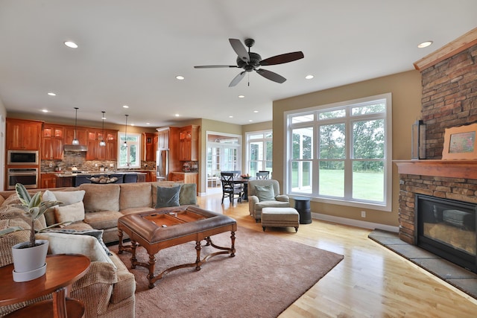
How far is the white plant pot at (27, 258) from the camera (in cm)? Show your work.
Edges: (26, 242), (26, 281)
True size ≈ 21.1 cm
Size in the image = 281 − 242 = 39 px
Focal length ≈ 220 px
Distance = focal length × true size / size in the image = 220 × 21.1 / 39 = 119.0 cm
